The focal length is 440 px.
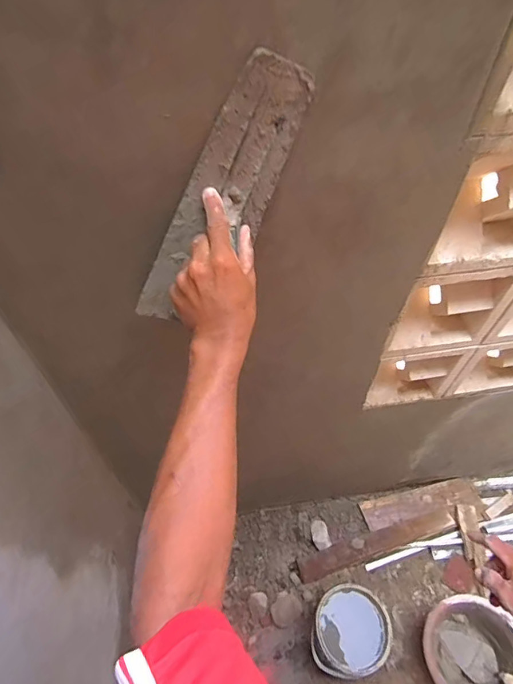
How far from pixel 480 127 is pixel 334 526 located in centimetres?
114.3

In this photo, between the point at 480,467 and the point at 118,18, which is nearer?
the point at 118,18

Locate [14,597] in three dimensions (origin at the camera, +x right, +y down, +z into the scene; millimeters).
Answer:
(-299, 315, 540)

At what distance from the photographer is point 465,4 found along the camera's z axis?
13.88 inches

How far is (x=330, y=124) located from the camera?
40.4 centimetres

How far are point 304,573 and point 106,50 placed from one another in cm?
126.5

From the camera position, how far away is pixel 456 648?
1.07 meters

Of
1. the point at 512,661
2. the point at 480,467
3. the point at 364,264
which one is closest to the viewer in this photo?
the point at 364,264

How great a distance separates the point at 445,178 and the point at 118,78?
33.8 cm

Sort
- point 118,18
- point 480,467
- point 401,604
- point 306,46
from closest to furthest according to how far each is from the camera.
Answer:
1. point 118,18
2. point 306,46
3. point 401,604
4. point 480,467

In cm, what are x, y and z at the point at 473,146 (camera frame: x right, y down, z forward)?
(22.2, -20.0, 44.9)

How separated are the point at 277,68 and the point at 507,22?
0.20m

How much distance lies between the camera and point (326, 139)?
1.366ft

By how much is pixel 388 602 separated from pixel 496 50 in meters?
1.27

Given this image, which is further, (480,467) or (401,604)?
(480,467)

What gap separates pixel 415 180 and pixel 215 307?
258 mm

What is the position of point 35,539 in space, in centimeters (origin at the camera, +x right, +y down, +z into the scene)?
(-29.8, 26.7, 59.1)

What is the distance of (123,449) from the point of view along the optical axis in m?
0.95

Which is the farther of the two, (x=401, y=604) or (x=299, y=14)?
(x=401, y=604)

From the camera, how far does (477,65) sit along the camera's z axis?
0.39 meters

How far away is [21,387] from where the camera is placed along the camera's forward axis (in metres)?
0.55

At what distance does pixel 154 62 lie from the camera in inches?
13.50

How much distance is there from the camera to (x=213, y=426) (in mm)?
386
